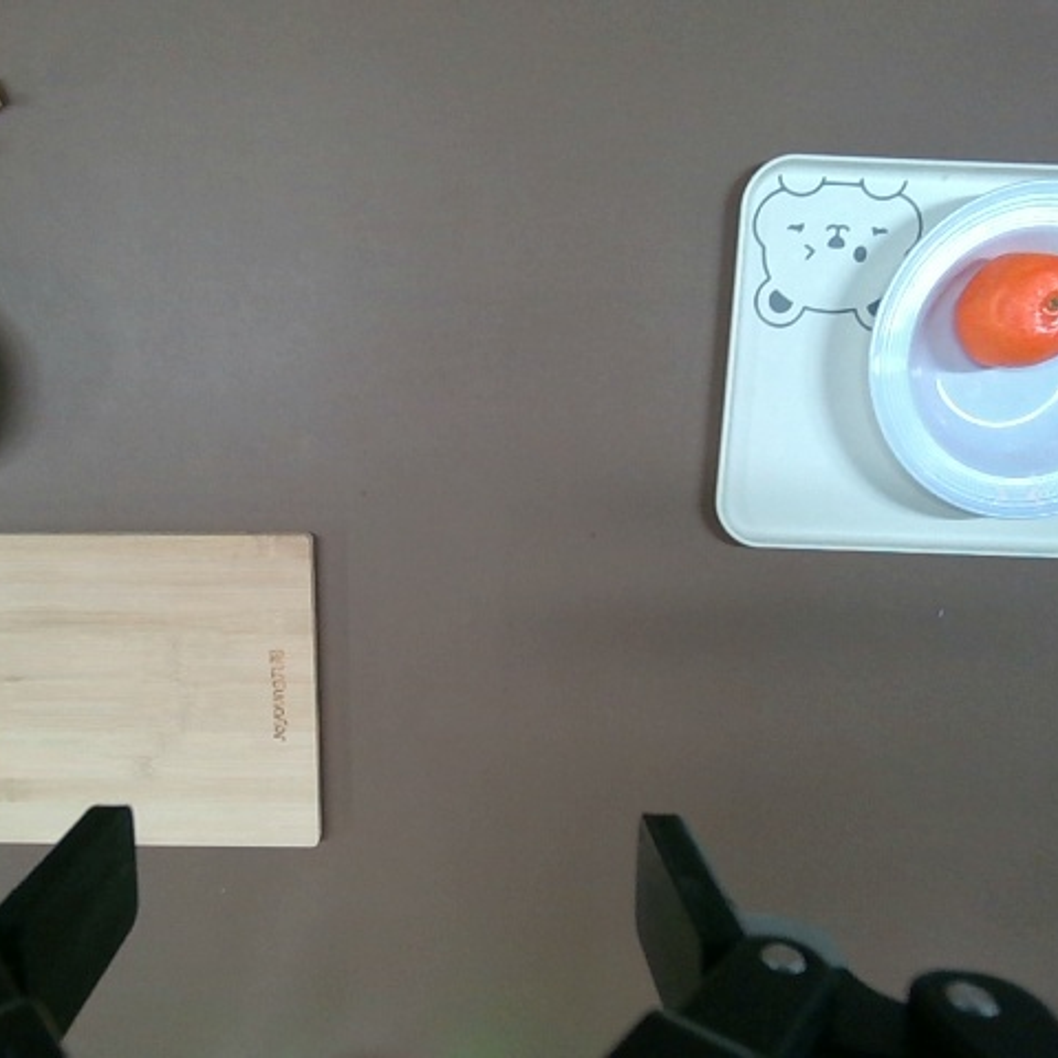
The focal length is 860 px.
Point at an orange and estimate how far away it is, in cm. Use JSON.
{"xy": [1023, 309], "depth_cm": 53.5}
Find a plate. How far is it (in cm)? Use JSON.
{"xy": [1003, 441], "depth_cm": 60.3}
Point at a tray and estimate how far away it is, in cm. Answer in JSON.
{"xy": [810, 472], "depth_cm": 60.7}
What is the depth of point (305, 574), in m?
0.61
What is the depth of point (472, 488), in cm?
61.4
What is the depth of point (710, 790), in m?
0.65
